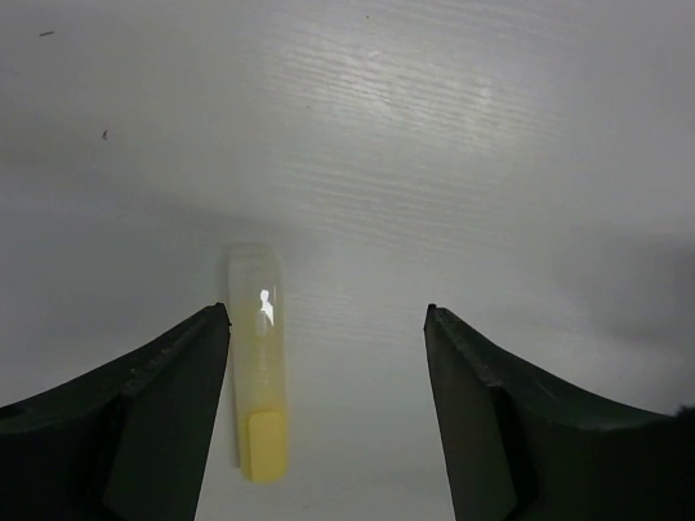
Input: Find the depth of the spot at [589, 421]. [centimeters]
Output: 6.4
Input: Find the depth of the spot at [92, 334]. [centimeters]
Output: 22.0
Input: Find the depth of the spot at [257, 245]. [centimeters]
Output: 22.6
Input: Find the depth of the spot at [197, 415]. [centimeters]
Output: 12.2
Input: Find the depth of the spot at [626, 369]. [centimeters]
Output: 30.7
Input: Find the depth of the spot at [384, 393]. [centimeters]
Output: 26.9
